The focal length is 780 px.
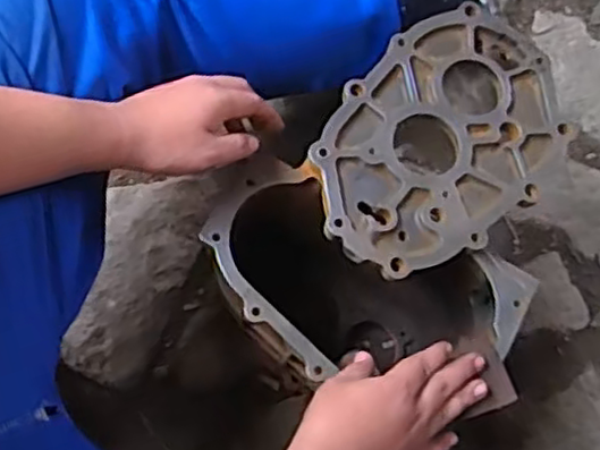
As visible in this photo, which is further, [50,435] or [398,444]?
[398,444]

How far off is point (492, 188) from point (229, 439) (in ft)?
1.31

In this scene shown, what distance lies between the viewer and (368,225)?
2.237ft

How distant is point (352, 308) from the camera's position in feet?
2.95

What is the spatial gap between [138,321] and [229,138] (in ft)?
1.06

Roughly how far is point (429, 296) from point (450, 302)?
24 millimetres

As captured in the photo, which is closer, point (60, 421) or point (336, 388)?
point (60, 421)

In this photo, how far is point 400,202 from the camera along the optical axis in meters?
0.69

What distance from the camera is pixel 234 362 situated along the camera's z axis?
2.875 feet

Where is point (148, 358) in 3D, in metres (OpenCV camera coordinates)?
(-0.171, 0.151, 0.866)

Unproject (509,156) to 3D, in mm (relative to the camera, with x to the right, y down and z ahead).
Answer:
(189, -62, 725)

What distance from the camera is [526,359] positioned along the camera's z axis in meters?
0.91

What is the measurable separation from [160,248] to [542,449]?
47.9 centimetres

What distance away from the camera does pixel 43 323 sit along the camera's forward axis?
553mm

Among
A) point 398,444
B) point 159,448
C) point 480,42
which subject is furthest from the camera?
point 159,448

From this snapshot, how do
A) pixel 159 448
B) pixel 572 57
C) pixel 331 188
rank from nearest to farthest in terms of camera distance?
pixel 331 188, pixel 159 448, pixel 572 57

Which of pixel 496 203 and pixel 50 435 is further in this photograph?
pixel 496 203

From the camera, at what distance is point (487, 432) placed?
88.7cm

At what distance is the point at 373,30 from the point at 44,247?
1.369 feet

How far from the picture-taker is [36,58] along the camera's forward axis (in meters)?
0.59

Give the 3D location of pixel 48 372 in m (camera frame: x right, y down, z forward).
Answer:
(-0.179, 0.105, 0.541)

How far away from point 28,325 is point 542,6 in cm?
81.0

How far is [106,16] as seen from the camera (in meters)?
0.64
